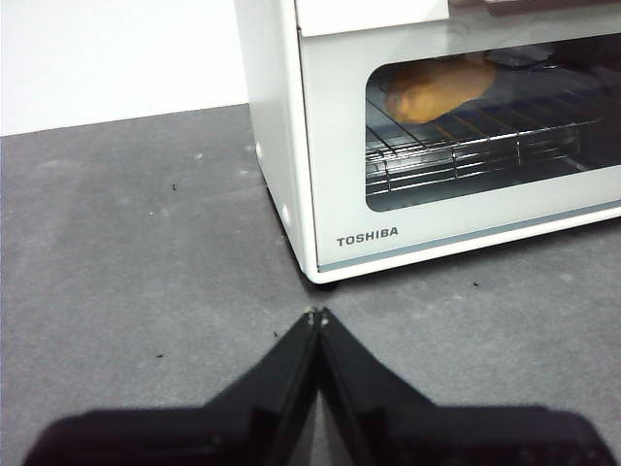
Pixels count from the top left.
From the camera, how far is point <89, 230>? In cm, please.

40.8

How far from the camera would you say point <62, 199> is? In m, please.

0.465

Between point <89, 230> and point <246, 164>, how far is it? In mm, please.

181

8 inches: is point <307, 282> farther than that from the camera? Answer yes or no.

Yes

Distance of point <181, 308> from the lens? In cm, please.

31.2

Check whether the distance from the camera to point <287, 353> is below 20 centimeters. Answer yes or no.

Yes

